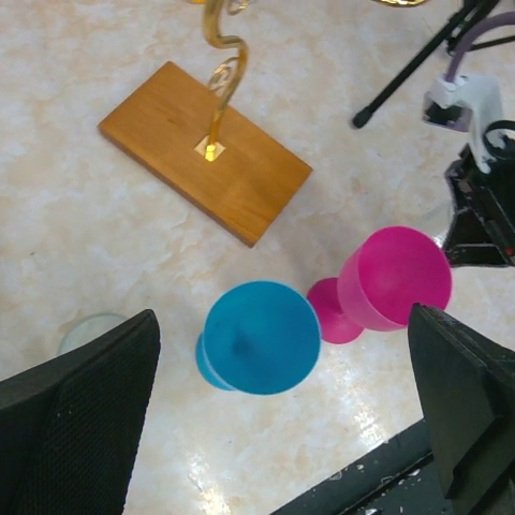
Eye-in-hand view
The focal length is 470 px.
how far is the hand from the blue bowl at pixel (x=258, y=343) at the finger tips 19.6 centimetres.
